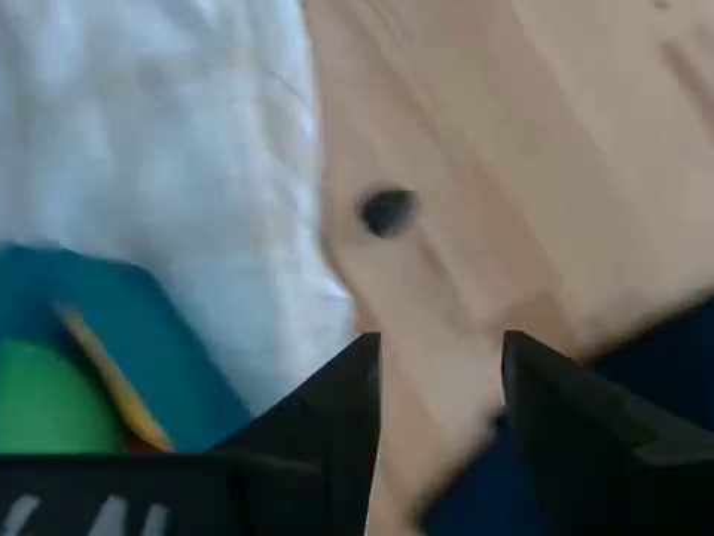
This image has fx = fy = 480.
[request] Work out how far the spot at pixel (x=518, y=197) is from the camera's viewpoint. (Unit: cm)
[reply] 22.6 centimetres
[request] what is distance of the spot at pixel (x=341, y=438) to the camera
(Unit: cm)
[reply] 6.6 centimetres
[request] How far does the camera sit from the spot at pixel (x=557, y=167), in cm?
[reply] 22.1 centimetres
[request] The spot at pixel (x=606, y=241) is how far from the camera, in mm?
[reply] 218 millimetres
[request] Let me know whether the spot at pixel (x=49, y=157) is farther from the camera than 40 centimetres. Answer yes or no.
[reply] no
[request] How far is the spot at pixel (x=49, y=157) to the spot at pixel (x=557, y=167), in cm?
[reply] 25.1 centimetres
